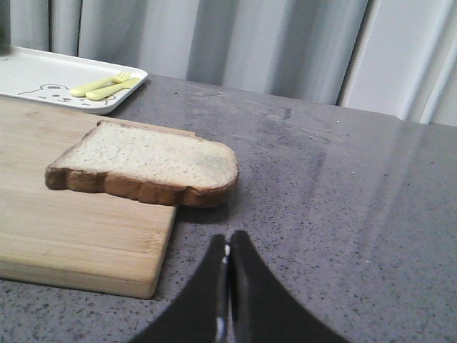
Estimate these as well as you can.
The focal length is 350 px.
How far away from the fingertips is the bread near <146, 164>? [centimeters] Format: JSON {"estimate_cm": 18.2}
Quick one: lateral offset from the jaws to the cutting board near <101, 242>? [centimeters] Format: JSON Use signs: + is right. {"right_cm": -8.0}
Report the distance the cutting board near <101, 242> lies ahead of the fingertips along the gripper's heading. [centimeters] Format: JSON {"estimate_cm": 8.6}
